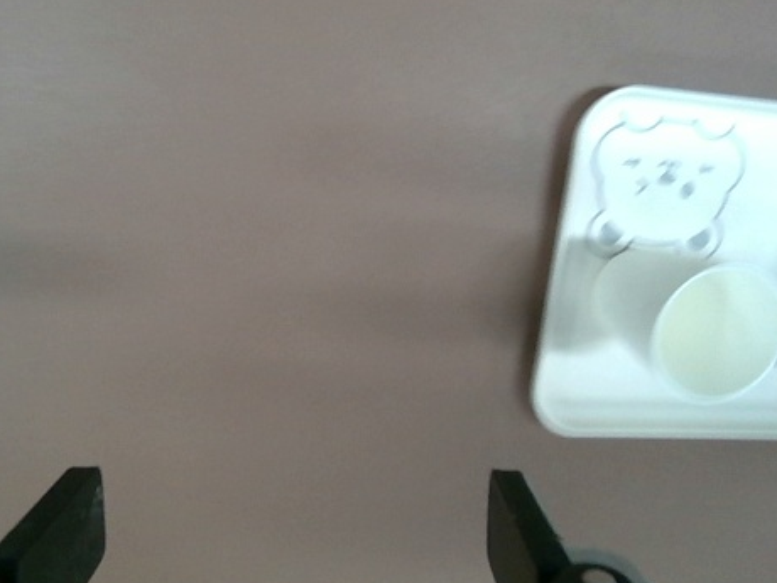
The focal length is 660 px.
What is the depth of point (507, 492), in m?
0.136
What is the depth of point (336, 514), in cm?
42.4
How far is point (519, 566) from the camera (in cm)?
12.3
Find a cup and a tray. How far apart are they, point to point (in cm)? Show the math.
Cup: pixel (715, 332), depth: about 35.0 cm
Tray: pixel (635, 413), depth: about 43.5 cm
Gap in the image plane: about 6.4 cm
Depth gap = 43.5 - 35.0 = 8.5 cm
Distance = sqrt(gap in the image plane^2 + depth gap^2) = sqrt(6.4^2 + 8.5^2) = 10.6 cm
